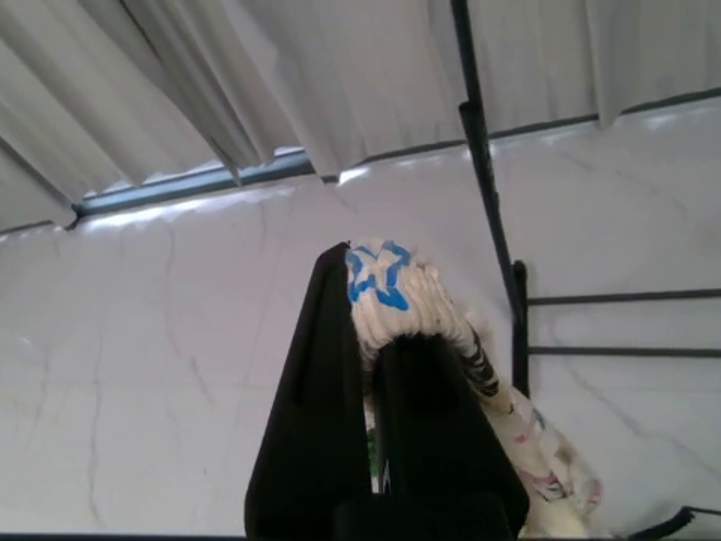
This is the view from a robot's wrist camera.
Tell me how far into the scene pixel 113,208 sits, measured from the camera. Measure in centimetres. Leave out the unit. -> 226.2
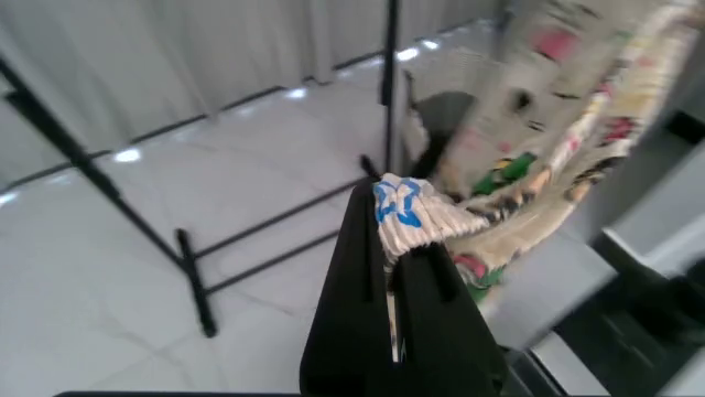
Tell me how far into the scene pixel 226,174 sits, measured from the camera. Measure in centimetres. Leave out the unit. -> 140.4
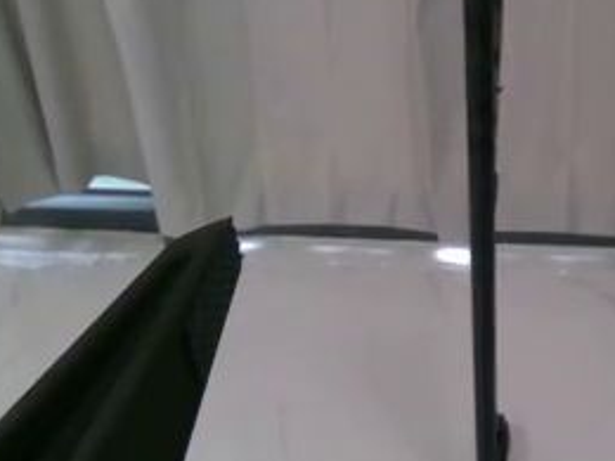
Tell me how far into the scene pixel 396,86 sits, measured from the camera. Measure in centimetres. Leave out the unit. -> 144.5
